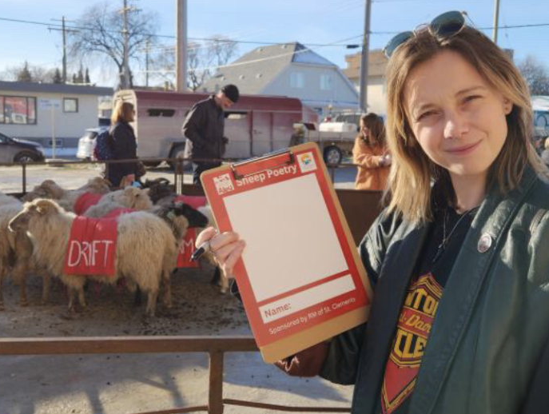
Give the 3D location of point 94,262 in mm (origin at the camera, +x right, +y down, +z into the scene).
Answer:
(-1861, 575, 5548)

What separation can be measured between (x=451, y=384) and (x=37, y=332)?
197 inches

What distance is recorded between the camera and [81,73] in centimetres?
7341

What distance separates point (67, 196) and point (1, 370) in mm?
3458

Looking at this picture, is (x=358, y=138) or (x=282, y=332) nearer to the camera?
(x=282, y=332)

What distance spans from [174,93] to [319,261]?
64.6 feet

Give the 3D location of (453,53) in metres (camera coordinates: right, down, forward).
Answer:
(0.41, -0.35, 1.23)

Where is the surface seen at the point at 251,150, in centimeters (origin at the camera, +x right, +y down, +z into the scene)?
(-95, -231, 2198)

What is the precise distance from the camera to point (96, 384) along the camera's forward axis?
4161 millimetres

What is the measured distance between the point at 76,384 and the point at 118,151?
4.58m

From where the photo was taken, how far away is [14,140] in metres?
21.8

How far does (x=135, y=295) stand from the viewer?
6.16 m

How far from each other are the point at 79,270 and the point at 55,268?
0.35 meters

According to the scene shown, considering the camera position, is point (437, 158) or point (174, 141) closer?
point (437, 158)

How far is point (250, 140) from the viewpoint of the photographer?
2184 centimetres

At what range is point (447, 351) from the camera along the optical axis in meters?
1.08

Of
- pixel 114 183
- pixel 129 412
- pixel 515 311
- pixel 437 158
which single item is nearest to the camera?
pixel 515 311

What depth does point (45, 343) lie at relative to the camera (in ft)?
5.69

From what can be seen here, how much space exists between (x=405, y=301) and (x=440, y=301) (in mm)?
181

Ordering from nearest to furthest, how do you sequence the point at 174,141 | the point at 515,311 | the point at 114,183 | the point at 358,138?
the point at 515,311
the point at 358,138
the point at 114,183
the point at 174,141

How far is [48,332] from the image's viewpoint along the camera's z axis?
5.25 metres

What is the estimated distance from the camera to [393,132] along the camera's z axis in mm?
1460
